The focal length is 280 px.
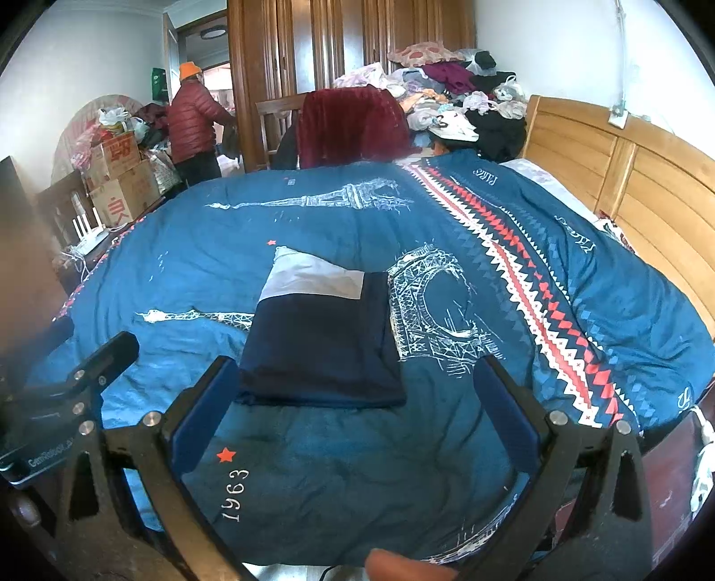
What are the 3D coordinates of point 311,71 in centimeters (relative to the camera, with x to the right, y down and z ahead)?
(-33.0, -169.2, 167.8)

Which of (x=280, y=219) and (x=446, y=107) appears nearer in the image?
(x=280, y=219)

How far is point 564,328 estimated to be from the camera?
44.1 cm

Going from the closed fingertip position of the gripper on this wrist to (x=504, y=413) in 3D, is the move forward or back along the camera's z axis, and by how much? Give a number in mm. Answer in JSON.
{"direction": "back", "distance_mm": 49}

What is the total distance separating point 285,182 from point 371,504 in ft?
4.020

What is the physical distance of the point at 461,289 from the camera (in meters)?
0.558

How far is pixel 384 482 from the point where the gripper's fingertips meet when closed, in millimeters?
272

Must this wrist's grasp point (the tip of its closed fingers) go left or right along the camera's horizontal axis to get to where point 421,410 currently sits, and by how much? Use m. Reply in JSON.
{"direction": "right", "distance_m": 0.099}

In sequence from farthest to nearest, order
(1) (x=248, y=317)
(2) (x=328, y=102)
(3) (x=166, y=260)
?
(2) (x=328, y=102)
(3) (x=166, y=260)
(1) (x=248, y=317)

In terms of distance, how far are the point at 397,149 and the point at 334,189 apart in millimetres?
649

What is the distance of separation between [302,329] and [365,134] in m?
1.368

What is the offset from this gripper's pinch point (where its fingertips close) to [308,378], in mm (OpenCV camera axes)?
(-70, 104, 272)

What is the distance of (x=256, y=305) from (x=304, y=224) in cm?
34.9

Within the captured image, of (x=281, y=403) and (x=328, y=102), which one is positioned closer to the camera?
(x=281, y=403)

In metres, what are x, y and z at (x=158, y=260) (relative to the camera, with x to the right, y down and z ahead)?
(-0.606, -0.080, 0.703)

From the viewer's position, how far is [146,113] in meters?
1.521

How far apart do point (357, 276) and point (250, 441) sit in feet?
1.313

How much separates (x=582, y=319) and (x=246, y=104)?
243.9 centimetres

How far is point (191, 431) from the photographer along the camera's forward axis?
6.7 centimetres

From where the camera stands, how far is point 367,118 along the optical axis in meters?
1.394

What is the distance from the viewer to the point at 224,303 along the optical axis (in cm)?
57.3

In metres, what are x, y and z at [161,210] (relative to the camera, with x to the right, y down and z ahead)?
(-0.877, -0.346, 1.002)

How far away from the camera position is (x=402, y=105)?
4.695ft

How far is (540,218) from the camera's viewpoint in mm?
645

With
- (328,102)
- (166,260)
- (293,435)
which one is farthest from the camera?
(328,102)

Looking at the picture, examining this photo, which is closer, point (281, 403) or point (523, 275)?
point (281, 403)

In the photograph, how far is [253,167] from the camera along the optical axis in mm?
2064
